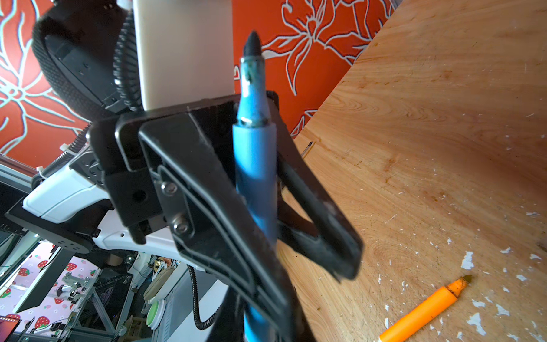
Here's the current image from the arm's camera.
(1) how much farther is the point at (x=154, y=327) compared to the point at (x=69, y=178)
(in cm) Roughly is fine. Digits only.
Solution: 48
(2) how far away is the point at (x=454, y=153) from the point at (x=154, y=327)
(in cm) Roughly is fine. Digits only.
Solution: 96
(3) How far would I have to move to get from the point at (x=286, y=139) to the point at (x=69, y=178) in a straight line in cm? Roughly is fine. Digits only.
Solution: 29
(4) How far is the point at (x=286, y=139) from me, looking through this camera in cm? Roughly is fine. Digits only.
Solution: 9
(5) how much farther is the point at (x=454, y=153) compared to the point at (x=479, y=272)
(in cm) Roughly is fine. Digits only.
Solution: 7
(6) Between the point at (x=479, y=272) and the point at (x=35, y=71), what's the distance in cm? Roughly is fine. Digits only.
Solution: 88
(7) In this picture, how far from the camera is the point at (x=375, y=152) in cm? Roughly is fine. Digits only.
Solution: 41
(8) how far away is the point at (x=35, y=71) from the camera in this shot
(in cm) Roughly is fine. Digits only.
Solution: 44
